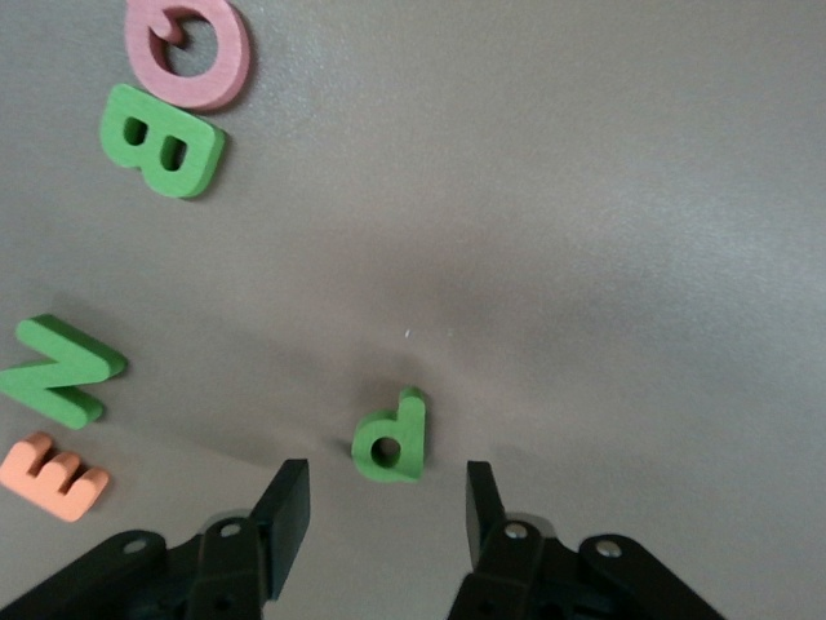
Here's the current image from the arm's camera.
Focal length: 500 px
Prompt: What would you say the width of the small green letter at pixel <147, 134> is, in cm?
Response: 2.1 centimetres

